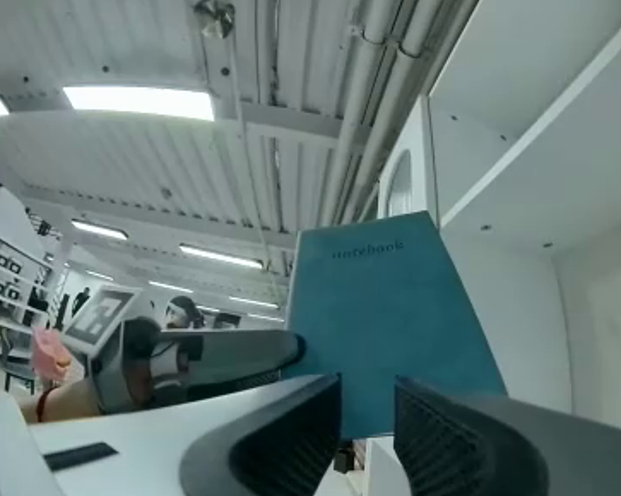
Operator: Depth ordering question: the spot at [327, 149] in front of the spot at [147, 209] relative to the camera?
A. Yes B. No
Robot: A
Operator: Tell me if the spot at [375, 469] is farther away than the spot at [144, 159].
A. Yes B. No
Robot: B
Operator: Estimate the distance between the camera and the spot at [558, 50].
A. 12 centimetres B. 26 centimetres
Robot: B
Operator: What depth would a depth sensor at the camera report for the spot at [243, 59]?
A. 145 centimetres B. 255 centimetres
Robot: A
